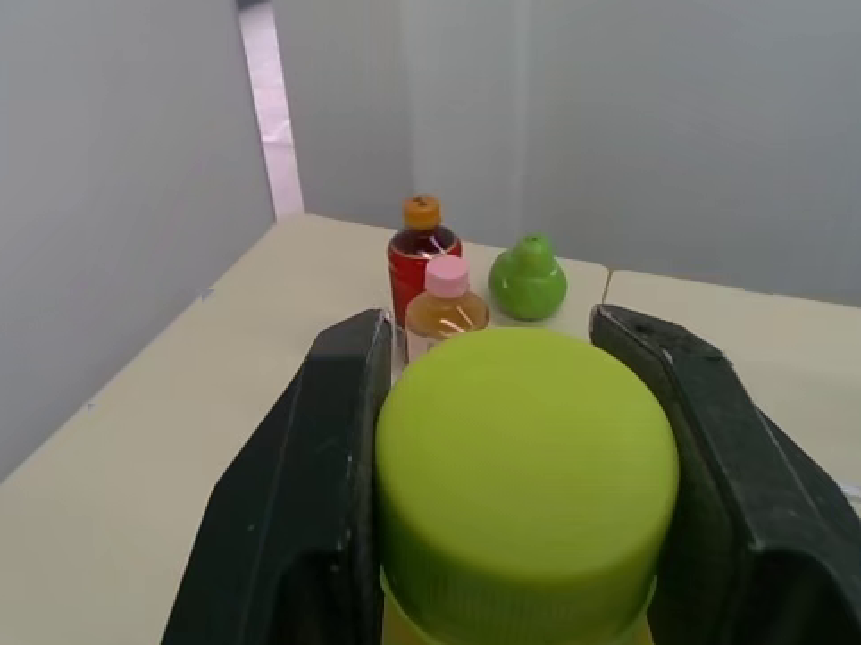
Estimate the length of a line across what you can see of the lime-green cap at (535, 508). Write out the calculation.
True size ~ 2.8 cm
Opposite edges: (381, 508), (674, 508)
Apparent size = 674 - 381 = 293 px
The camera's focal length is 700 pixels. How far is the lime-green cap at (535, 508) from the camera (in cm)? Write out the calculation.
Depth = focal length * true size / apparent size = 700 * 2.8 / 293 = 6.7 cm
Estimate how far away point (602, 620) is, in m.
0.065
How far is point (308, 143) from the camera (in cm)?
100.5
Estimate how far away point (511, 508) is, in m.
0.065
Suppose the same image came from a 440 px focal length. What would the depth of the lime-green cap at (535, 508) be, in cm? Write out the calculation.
Depth = focal length * true size / apparent size = 440 * 2.8 / 293 = 4.2 cm
